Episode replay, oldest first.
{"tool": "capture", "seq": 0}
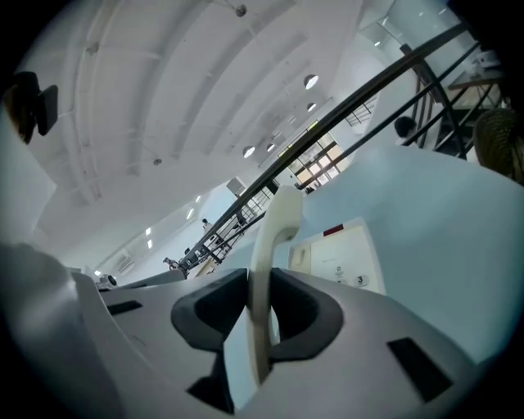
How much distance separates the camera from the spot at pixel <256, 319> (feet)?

It's about 0.3 ft away.

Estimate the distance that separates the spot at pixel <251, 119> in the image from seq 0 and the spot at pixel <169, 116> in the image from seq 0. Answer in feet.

I get 10.7 ft.

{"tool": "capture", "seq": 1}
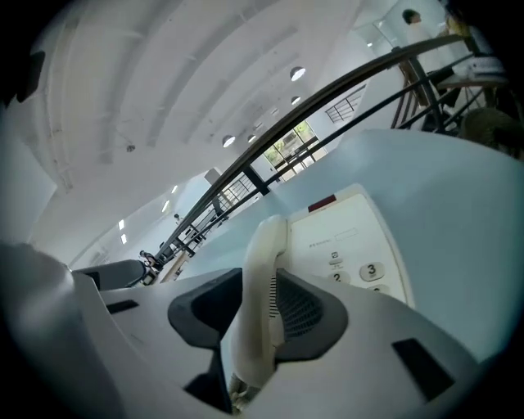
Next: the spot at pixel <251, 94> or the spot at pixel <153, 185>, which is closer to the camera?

The spot at pixel <153, 185> is closest.

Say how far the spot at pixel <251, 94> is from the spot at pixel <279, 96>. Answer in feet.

It comes to 4.9 ft.

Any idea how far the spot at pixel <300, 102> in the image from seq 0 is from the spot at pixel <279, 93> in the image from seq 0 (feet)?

The distance is about 4.2 ft.

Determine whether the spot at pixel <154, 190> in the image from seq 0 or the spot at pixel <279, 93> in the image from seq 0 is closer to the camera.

The spot at pixel <154, 190> in the image from seq 0 is in front.

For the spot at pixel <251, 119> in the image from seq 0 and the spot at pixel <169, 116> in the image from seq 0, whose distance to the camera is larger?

The spot at pixel <251, 119> in the image from seq 0.

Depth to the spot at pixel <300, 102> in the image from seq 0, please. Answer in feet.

Looks like 14.9 ft.

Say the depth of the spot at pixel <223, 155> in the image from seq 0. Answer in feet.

17.9 ft or so.

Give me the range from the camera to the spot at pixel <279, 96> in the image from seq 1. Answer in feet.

The camera is 14.7 ft from the spot at pixel <279, 96> in the image from seq 1.

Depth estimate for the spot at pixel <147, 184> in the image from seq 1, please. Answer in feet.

Somewhere near 8.7 ft.

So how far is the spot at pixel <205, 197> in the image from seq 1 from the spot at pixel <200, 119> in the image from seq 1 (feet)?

approx 14.2 ft

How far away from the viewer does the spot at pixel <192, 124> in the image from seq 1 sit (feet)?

Roughly 11.5 ft from the viewpoint.

